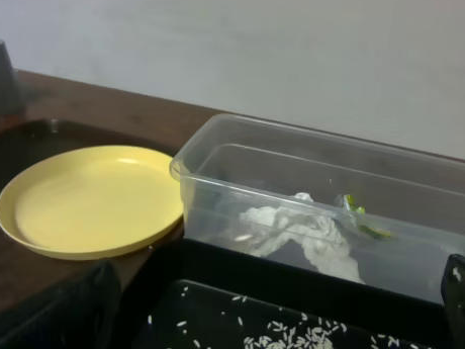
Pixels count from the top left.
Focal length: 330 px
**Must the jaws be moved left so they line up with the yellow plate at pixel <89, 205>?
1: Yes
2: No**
1

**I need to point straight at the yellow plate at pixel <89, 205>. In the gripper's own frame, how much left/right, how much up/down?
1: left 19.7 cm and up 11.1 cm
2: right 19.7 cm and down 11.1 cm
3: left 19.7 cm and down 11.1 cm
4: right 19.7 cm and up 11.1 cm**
3

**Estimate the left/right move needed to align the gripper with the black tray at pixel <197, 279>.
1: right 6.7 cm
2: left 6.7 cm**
2

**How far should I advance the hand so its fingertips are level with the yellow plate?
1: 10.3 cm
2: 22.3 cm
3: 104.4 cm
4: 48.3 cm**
2

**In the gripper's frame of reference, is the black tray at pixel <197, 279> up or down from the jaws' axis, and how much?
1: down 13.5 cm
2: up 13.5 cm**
1

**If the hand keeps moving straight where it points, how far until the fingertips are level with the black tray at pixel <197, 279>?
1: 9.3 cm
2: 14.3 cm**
2

